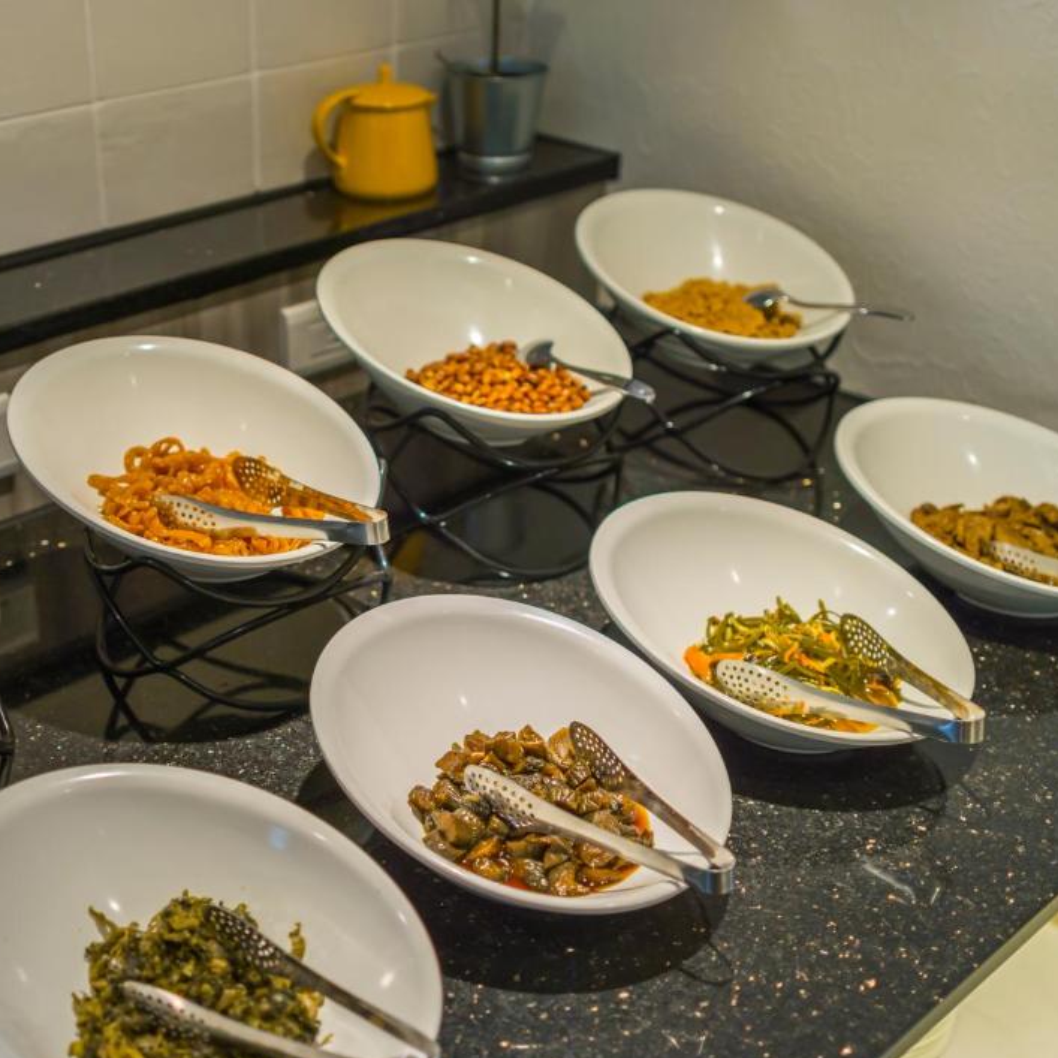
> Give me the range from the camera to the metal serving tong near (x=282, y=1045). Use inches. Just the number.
43.3
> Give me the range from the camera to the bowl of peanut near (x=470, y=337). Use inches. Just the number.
67.9
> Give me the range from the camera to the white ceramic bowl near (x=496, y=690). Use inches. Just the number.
54.0
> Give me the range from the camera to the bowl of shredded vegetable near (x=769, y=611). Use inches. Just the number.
58.6
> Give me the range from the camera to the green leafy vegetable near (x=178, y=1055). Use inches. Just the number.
43.8
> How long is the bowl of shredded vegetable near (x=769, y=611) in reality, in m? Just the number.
0.284
